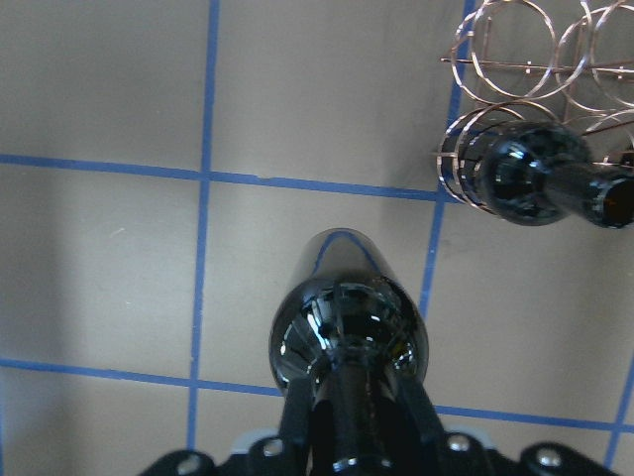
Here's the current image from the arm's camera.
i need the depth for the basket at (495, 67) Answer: 43.9 cm
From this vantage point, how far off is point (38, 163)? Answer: 48.3 cm
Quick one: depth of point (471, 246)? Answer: 47.8 cm
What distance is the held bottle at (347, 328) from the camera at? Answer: 18.2 cm
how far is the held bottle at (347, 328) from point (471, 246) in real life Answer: 33.1 cm
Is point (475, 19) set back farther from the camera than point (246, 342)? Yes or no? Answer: no
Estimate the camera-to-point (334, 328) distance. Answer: 18.2 cm
